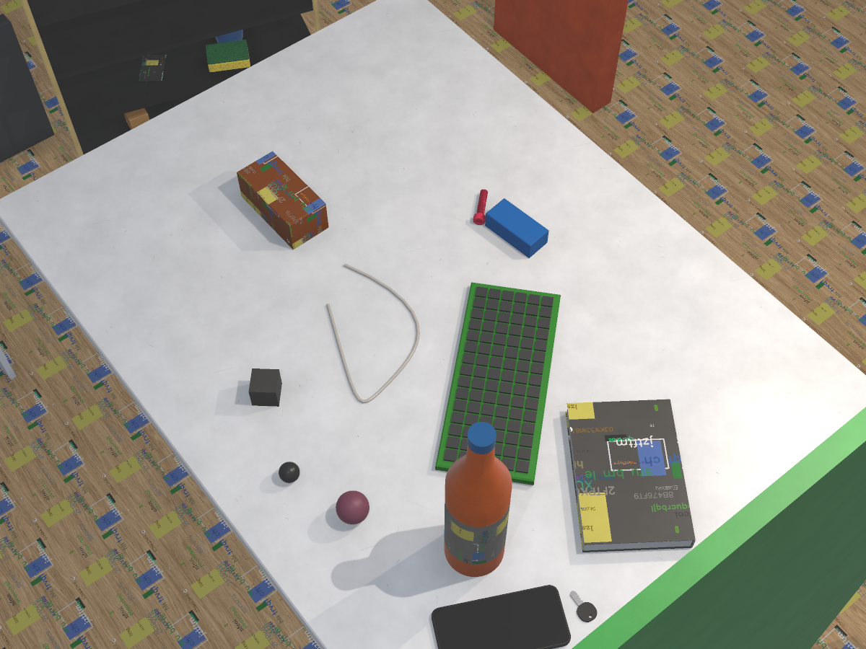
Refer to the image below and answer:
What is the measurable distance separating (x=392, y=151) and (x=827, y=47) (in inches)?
72.23

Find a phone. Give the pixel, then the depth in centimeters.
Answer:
(504, 621), 143.0 centimeters

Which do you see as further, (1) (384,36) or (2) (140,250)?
(1) (384,36)

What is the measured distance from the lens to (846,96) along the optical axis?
312.1cm

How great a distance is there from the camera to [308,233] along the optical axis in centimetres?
175.3

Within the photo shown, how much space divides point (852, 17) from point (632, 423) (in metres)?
2.182

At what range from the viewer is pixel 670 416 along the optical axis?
156.9 cm

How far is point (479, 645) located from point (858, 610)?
1226 mm

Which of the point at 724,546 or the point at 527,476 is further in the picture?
the point at 527,476

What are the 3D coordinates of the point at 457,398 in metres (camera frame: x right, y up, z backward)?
(0.033, -0.100, -1.597)

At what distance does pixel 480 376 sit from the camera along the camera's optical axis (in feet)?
5.294

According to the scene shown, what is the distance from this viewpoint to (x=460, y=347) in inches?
64.67

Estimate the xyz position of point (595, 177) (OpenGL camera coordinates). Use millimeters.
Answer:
(251, 229, -1834)

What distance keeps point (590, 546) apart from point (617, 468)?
0.366ft

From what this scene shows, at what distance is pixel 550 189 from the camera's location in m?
1.820

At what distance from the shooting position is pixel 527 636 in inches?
55.91

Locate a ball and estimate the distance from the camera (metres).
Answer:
(289, 472), 1.523 metres

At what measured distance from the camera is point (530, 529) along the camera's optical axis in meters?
1.506

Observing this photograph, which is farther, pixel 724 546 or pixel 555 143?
pixel 555 143
